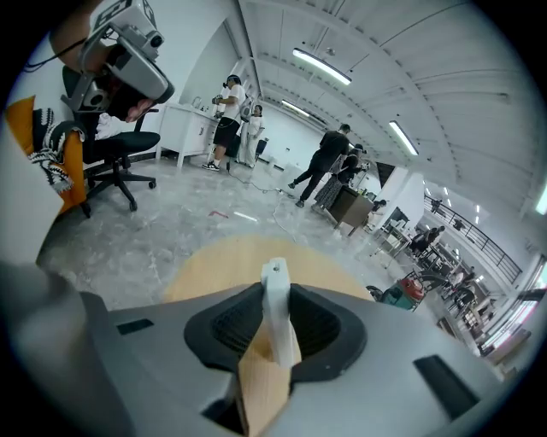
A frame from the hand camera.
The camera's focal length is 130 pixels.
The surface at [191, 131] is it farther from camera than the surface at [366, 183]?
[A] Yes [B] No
[B] No
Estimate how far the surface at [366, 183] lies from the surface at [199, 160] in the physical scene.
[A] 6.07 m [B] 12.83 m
[A] 6.07 m
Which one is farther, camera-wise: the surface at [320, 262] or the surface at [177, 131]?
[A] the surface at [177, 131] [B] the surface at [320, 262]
[A] the surface at [177, 131]
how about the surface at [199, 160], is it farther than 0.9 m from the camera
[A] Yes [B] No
[A] Yes
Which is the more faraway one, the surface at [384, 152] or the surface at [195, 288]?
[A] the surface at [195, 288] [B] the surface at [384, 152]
[B] the surface at [384, 152]
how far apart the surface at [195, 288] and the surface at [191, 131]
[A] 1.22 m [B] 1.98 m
[B] 1.98 m
